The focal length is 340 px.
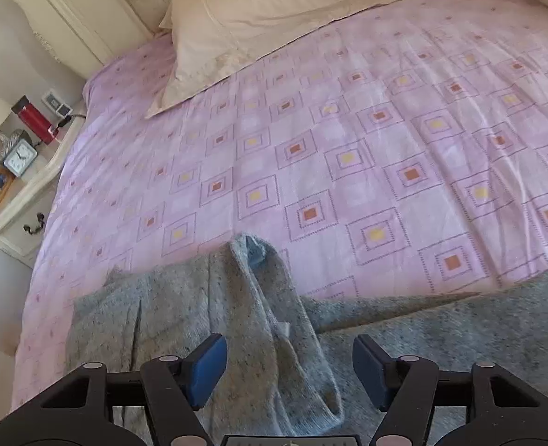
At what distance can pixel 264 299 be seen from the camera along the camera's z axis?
0.708 ft

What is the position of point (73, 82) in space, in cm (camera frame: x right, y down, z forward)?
(-65.4, -47.5, 95.2)

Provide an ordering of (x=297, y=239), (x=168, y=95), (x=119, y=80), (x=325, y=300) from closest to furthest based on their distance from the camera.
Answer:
(x=325, y=300), (x=297, y=239), (x=168, y=95), (x=119, y=80)

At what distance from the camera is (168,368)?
0.292 feet

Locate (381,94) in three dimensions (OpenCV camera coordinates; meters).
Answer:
(0.106, -0.132, 0.330)

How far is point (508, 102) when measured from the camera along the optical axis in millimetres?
255

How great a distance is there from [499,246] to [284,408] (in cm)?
16.1

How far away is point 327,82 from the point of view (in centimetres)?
38.6

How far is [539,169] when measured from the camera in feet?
0.672

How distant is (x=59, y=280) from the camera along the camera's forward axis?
1.340 ft

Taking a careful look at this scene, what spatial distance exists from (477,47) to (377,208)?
26.7cm

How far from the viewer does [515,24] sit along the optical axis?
1.076 feet

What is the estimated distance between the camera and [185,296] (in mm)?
238

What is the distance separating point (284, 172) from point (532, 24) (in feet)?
1.314

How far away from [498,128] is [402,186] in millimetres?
104

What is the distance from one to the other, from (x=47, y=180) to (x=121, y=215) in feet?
1.753

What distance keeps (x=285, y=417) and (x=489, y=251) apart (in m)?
0.157

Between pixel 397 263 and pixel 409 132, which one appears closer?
pixel 397 263

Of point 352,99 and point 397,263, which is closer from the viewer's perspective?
point 397,263

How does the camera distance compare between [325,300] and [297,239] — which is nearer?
[325,300]

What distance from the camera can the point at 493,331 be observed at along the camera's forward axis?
0.490 ft

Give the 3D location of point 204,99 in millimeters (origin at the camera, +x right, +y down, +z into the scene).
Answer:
(-105, -187, 505)

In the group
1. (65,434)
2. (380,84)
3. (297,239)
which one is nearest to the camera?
(65,434)
